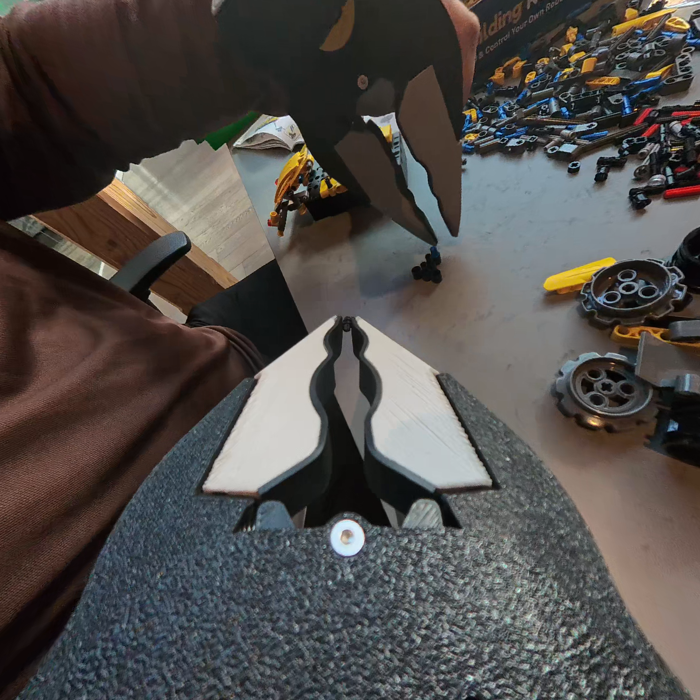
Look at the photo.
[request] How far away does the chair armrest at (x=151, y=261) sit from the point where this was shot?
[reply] approx. 502 mm
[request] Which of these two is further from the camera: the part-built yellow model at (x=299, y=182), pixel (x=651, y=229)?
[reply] the part-built yellow model at (x=299, y=182)
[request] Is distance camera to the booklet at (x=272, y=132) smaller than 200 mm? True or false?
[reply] false
